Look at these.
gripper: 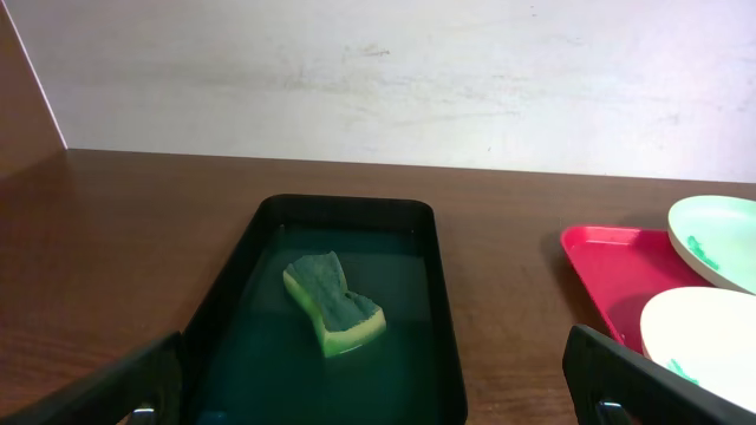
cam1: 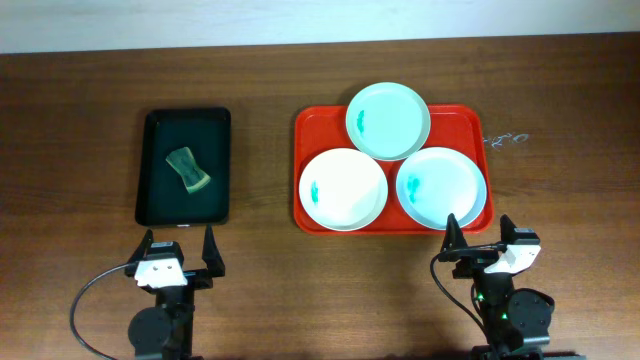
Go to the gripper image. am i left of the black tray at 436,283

Yes

